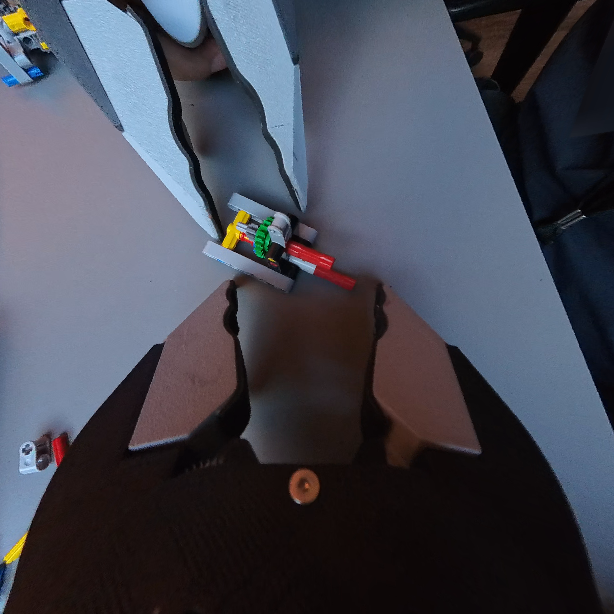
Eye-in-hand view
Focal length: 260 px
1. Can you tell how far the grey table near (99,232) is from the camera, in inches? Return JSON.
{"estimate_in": 6}
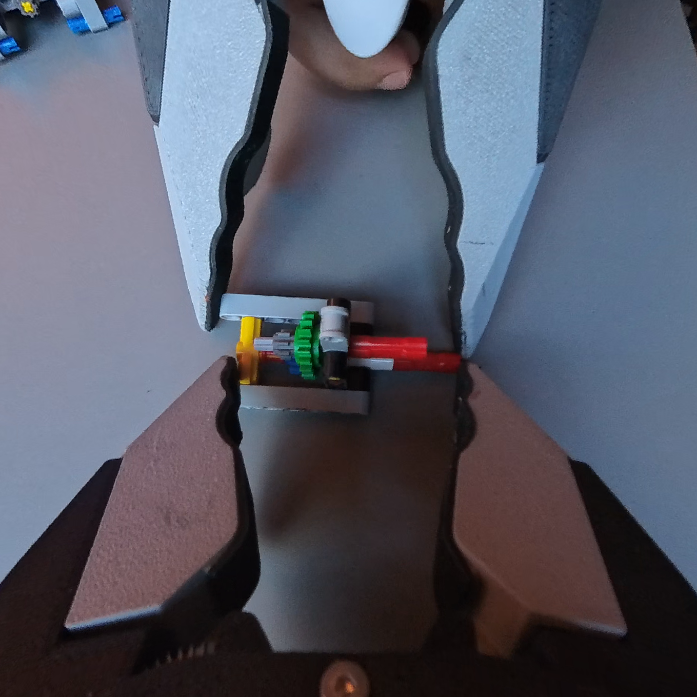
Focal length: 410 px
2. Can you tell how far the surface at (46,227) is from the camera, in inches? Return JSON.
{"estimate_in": 7}
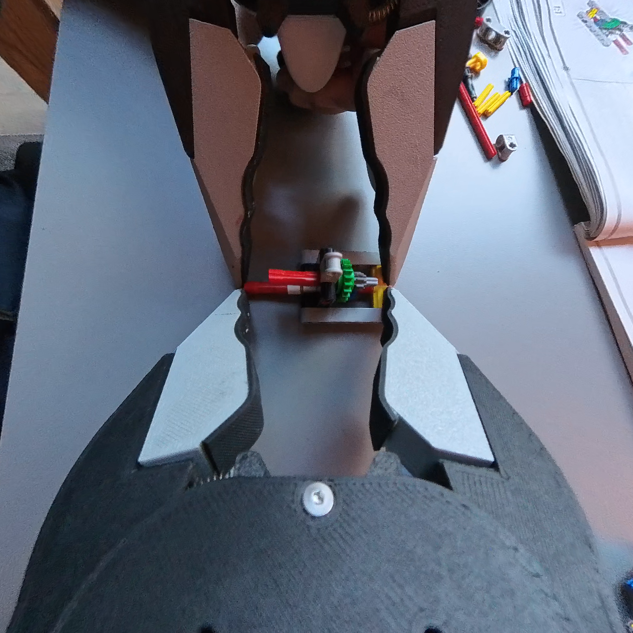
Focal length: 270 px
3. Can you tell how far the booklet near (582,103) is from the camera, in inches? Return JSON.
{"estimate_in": 7}
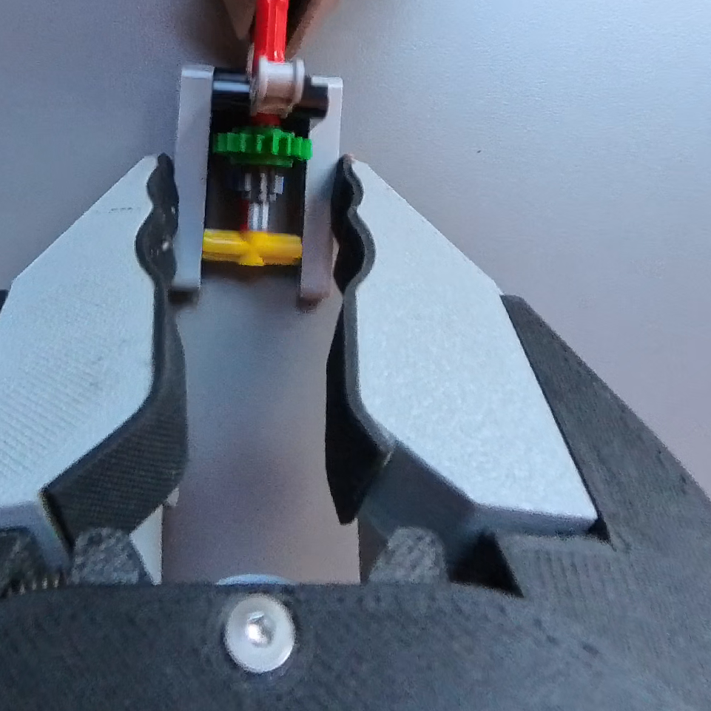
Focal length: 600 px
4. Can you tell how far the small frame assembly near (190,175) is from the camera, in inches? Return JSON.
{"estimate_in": 5}
